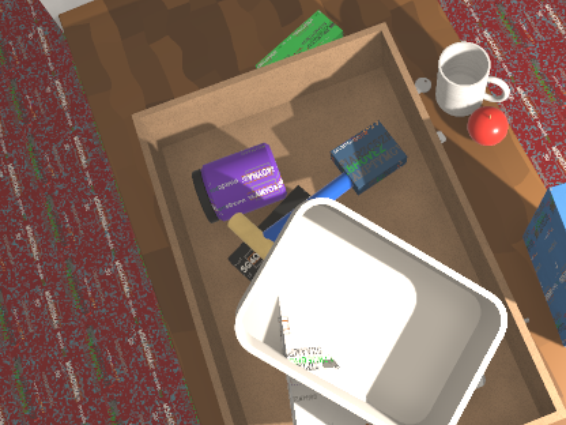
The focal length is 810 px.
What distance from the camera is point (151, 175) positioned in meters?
1.160

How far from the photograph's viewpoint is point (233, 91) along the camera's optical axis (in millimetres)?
1209

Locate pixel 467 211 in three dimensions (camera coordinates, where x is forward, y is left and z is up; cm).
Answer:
(108.4, -24.9, 0.1)

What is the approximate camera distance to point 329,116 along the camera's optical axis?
1280mm

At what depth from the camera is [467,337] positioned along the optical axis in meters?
1.049

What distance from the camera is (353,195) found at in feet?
4.052

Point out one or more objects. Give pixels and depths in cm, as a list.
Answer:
- mug [465, 71]: 125.9 cm
- bin [374, 320]: 104.3 cm
- jar [238, 183]: 116.8 cm
- box [369, 157]: 119.0 cm

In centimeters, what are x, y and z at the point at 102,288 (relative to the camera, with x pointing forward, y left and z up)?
(196.4, 42.6, -17.7)

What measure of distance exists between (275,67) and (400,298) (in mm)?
390

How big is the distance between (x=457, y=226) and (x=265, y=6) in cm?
50.3

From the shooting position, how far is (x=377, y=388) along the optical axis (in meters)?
1.043

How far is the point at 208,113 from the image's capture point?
4.091 ft

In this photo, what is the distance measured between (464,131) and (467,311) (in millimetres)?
324

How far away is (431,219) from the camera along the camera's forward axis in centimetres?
120.7

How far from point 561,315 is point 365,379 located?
287 mm
